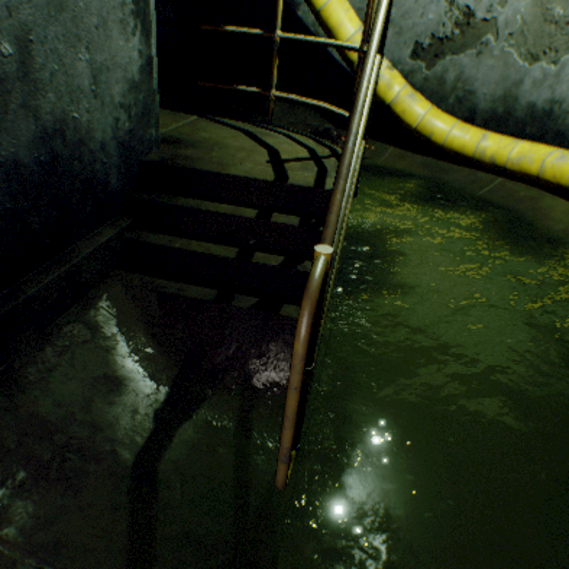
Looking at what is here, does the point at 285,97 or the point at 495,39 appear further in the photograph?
the point at 495,39

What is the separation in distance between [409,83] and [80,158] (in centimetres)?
572

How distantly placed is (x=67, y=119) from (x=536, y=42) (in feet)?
18.8

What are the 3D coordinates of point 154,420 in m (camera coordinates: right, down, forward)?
(-0.63, 0.67, 2.16)

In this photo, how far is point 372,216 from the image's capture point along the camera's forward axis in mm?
5635

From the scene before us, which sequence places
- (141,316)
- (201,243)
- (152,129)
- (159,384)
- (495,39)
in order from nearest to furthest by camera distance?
1. (159,384)
2. (141,316)
3. (201,243)
4. (152,129)
5. (495,39)

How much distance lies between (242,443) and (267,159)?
2.12 metres

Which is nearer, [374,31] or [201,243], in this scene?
[374,31]

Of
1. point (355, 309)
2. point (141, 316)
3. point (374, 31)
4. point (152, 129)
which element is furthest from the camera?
point (355, 309)

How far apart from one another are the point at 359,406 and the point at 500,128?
5.20m

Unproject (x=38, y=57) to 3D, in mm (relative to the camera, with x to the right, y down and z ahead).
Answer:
(-1080, -976, 2126)

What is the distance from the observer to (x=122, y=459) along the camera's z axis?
1.93 meters

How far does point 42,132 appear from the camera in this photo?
222cm

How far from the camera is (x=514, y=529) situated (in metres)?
2.07

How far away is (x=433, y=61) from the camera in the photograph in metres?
6.74

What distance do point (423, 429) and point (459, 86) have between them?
5562 mm

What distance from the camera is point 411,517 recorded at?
2067 mm

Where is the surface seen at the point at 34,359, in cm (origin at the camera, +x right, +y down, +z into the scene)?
(-114, 35, 206)

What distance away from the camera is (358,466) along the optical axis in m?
2.30

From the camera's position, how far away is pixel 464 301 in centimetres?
399

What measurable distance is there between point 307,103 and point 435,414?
2.93m

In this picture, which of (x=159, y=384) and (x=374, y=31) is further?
(x=159, y=384)

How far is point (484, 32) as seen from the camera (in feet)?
20.6
